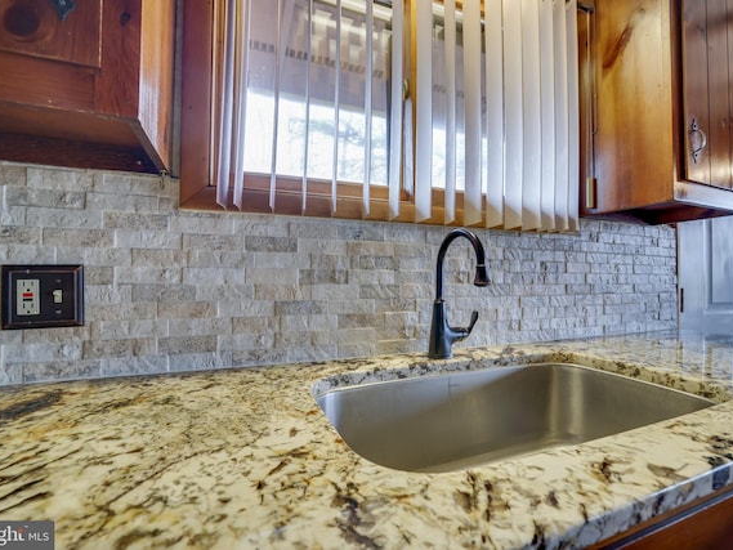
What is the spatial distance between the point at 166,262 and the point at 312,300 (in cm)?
34

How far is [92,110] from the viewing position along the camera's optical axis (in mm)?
483

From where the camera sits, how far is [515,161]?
1028 mm

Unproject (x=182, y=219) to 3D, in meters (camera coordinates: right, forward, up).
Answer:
(-0.42, 0.79, 0.13)

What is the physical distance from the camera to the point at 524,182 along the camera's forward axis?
1.05 metres

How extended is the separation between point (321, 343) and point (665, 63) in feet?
4.27

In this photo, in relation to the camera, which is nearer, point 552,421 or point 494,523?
point 494,523

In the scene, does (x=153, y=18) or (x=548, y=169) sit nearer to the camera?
(x=153, y=18)

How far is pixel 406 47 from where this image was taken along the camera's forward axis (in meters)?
0.98

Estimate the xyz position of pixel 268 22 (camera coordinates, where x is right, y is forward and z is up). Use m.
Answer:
(-0.24, 0.84, 0.62)

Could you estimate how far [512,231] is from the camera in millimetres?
1116

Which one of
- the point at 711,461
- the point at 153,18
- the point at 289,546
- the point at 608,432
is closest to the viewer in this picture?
the point at 289,546

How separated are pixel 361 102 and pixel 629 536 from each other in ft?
3.28

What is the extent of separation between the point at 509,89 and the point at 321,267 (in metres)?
0.80

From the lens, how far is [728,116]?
3.63 feet

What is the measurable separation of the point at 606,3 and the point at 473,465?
154 cm

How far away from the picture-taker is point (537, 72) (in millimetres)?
1058

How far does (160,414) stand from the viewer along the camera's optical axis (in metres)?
0.54

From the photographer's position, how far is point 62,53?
464mm

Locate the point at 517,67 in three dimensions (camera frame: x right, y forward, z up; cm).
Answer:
(47, 103, 64)

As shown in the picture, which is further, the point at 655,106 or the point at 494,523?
the point at 655,106

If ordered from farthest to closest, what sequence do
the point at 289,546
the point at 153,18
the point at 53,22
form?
the point at 153,18
the point at 53,22
the point at 289,546

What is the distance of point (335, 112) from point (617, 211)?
39.6 inches
